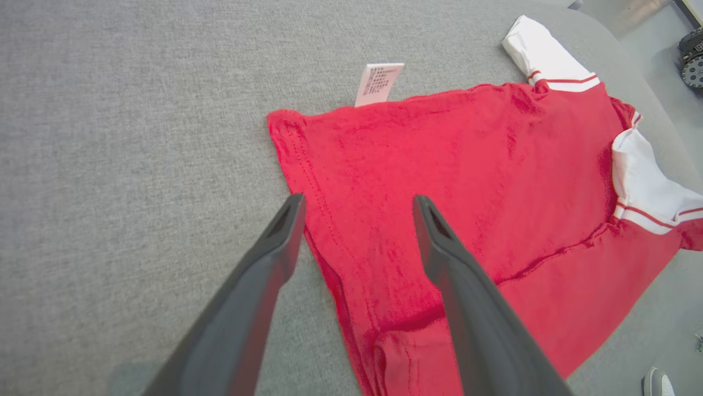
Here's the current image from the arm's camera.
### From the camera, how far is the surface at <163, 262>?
Approximately 0.129 m.

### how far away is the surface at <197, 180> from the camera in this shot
Approximately 0.145 m.

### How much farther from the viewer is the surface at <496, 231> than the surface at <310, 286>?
Approximately 0.049 m.

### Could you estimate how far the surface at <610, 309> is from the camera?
Approximately 0.209 m.

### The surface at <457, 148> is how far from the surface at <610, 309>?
Approximately 0.186 m.

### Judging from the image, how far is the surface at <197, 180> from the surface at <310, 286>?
Approximately 0.085 m.

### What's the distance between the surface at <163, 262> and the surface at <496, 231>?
Approximately 0.210 m.

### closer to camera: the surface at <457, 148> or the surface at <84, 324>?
The surface at <84, 324>.

